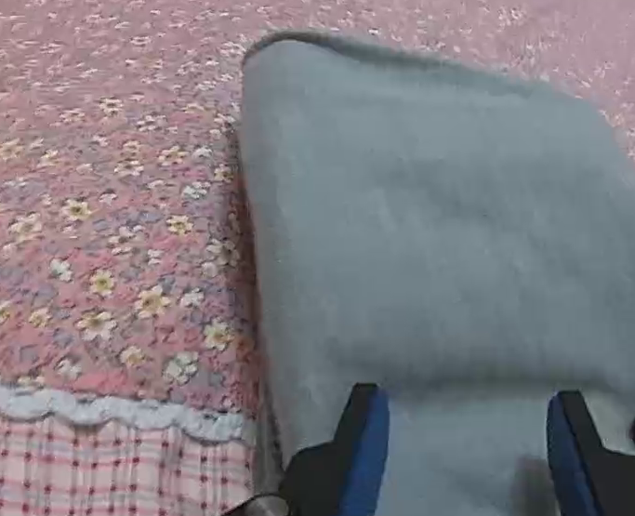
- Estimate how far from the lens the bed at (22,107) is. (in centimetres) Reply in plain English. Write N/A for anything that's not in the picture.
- It's roughly 23.0 centimetres from the lens.
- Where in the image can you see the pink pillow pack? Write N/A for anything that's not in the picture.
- N/A
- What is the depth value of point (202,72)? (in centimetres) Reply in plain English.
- It's about 27.3 centimetres away.
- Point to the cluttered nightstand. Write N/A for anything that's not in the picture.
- N/A
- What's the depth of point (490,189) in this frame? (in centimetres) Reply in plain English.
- Looks like 18.8 centimetres.
